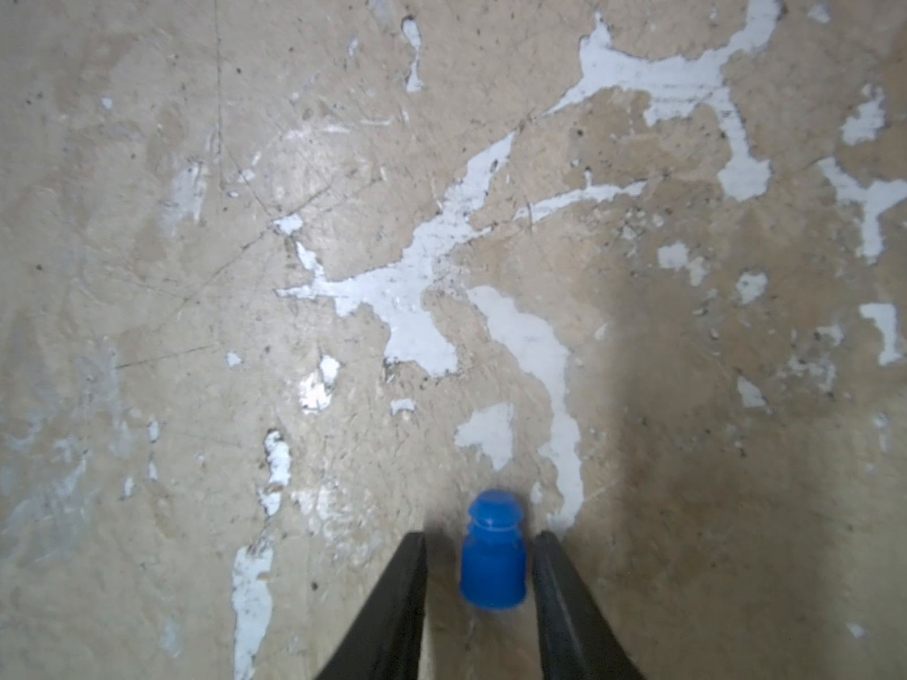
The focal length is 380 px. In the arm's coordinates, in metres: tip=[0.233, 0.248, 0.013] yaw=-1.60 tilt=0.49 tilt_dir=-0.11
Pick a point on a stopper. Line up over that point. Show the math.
Stopper: at (494, 559)
Going straight down, the gripper lands at: (480, 556)
Error right in the picture: about 0.002 m
Error up in the picture: about 0.003 m
Picture right, in the arm's axes = (cos(yaw), sin(yaw)) = (cos(-1.60), sin(-1.60)) = (-0.029, -1.000)
Picture up, in the arm's axes = (-sin(yaw), cos(yaw)) = (1.000, -0.029)
Move = error right * picture right + error up * picture up = 0.002 * (-0.029, -1.000) + 0.003 * (1.000, -0.029) = (0.003, -0.002) m
Goal = tip + move = (0.233, 0.248) + (0.003, -0.002) = (0.236, 0.246) m
Length of the move = sqrt(0.003^2 + (-0.002)^2) = 0.004 m
Lined up before the move (within 0.02 m)? 0.004 < 0.02, so yes
